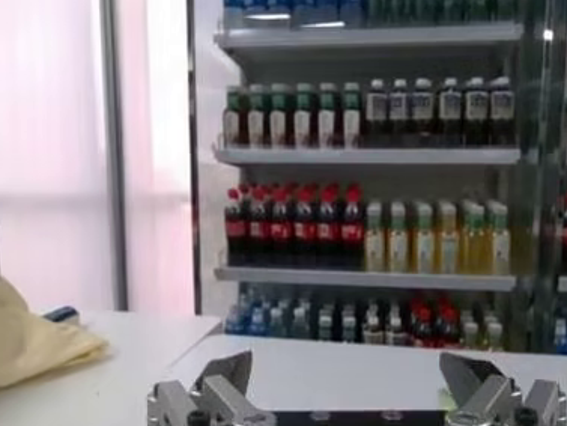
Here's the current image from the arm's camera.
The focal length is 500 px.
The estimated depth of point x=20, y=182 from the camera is 2.4 metres.
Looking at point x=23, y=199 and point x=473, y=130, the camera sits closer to point x=473, y=130.
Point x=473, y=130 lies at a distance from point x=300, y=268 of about 0.7 metres.
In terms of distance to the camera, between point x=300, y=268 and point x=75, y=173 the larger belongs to point x=75, y=173.
